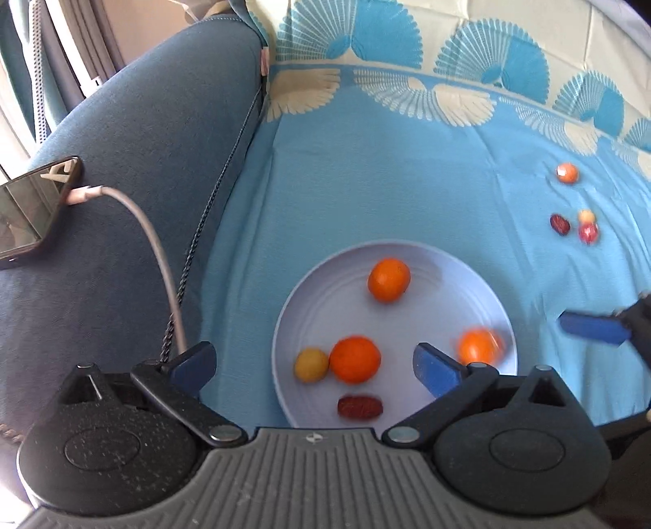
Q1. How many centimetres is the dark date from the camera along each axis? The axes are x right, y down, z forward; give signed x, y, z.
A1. 3.1, 9.7, 20.1

